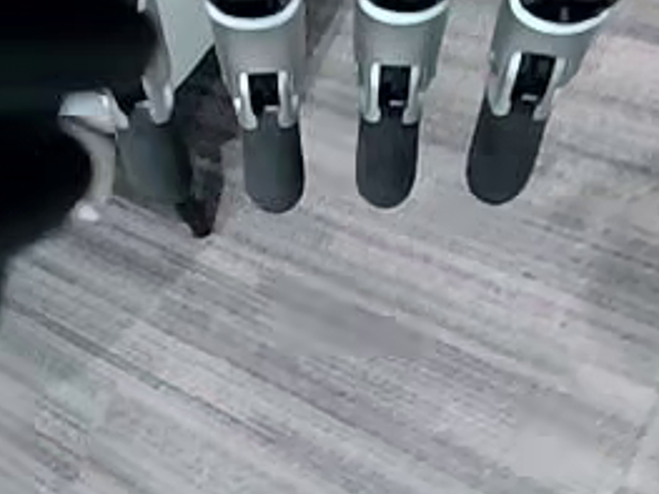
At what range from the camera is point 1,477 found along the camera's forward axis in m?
0.749

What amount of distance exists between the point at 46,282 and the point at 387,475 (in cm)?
39.9

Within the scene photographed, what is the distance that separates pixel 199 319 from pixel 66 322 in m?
0.148

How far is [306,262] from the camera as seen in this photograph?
0.699m

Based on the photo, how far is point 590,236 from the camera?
0.622 metres

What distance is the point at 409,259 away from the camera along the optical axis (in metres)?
0.668

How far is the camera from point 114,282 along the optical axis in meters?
0.763

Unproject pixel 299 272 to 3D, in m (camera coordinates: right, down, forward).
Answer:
(-0.027, 0.023, 0.699)

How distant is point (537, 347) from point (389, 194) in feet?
1.423

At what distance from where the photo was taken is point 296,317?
687mm

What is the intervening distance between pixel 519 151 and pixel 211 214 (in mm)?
586

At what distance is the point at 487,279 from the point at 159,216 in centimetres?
32.1

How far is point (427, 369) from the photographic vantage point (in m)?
0.636

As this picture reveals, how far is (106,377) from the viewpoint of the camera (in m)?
0.736

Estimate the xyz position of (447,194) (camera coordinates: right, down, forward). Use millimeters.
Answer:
(98, -42, 672)

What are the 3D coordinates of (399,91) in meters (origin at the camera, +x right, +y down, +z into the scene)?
(0.014, -0.031, 0.168)

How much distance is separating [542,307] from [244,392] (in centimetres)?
26.3

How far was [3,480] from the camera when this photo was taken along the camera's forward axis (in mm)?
747
